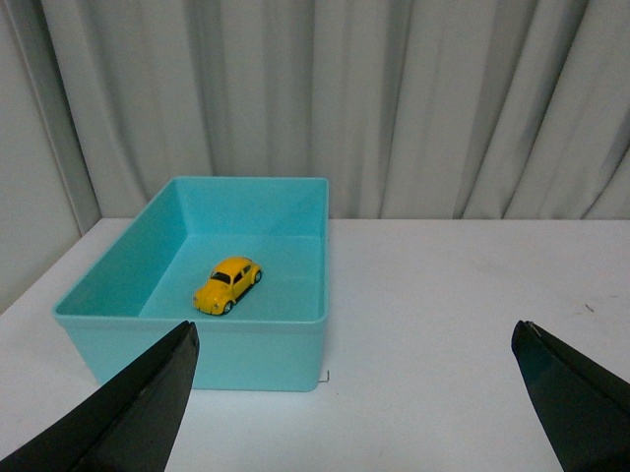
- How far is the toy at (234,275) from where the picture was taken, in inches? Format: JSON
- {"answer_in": 18.3}
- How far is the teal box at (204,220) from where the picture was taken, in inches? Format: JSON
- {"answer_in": 24.2}
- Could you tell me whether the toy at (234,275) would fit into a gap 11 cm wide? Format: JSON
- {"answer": true}
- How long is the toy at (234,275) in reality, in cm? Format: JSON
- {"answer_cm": 8.7}
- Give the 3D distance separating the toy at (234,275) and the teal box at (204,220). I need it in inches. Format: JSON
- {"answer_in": 7.2}
